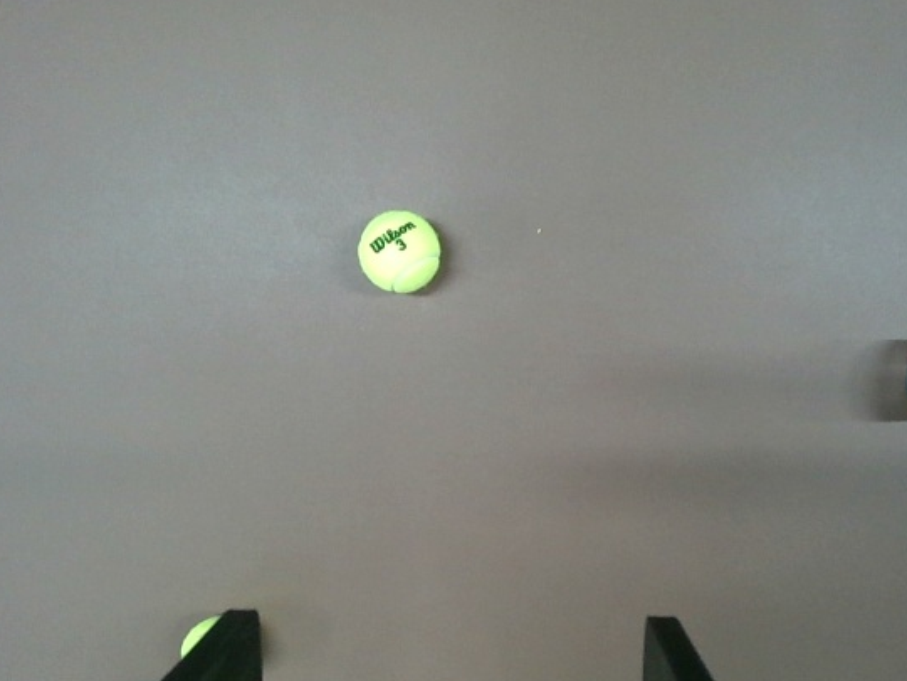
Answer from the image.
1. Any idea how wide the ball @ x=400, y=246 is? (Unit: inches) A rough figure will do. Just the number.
3
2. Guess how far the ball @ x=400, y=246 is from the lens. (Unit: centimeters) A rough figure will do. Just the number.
53
